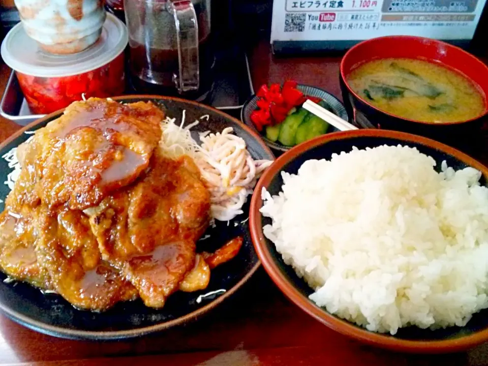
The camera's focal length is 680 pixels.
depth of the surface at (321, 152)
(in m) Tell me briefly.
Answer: Its depth is about 0.491 meters.
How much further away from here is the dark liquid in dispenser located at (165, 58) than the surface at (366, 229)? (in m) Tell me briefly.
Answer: By about 0.163 meters.
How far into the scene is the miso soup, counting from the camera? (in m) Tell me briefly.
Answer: Roughly 0.572 meters from the viewpoint.
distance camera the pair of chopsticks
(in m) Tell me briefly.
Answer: It's roughly 0.554 meters from the lens.
